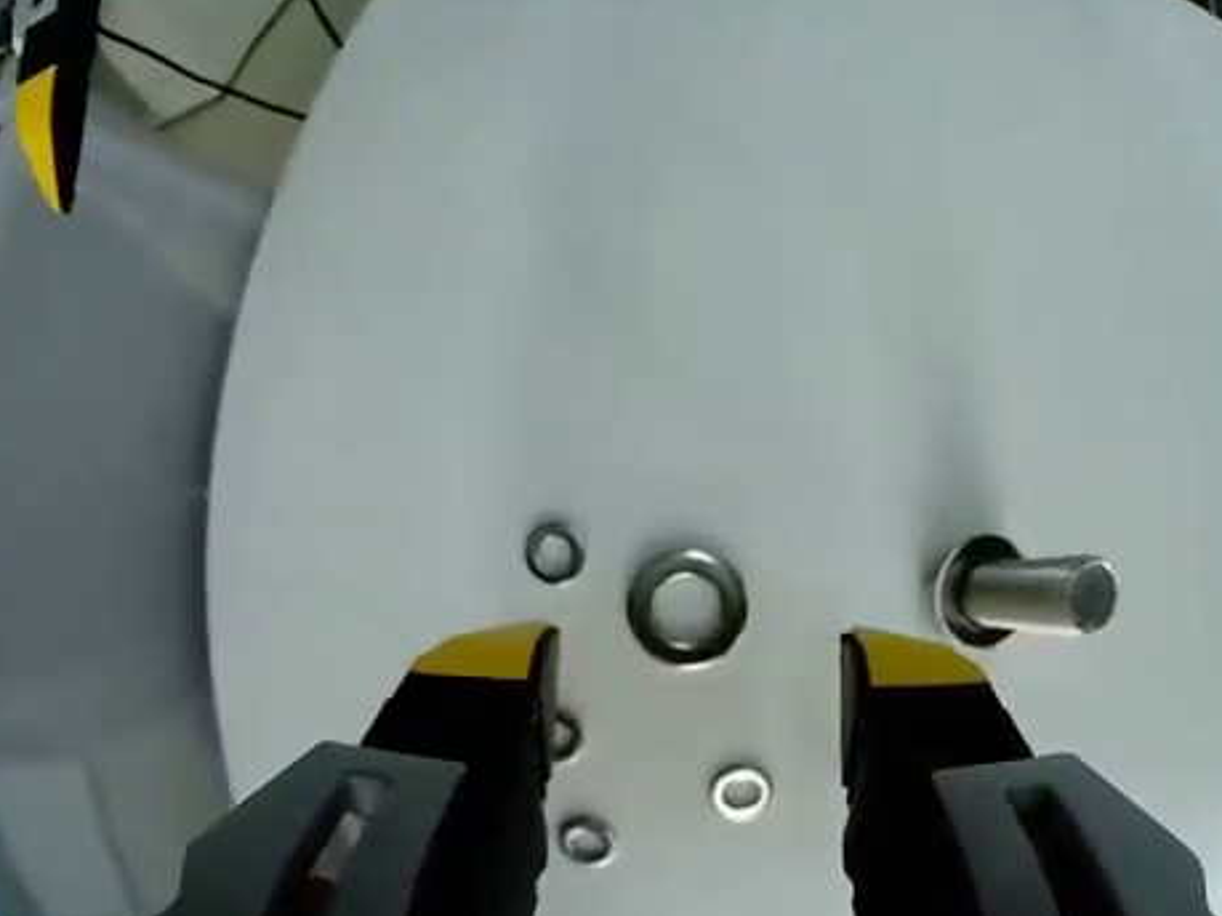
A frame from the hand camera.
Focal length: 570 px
**Where would the bolt at (x=1034, y=592) land, bottom or top, once the image is given a quarter-turn counterclockwise?**
top

**In the camera image, the bolt at (x=1034, y=592) is present on which side of the large washer at (x=688, y=603): left or right?**
right

**In a depth map from this camera where larger values mean farther, would the large washer at (x=688, y=603) have a larger value than the bolt at (x=1034, y=592)?**
yes

**Would the bolt at (x=1034, y=592) need a longer hook than the large washer at (x=688, y=603) to pull it in to the camera?**
no

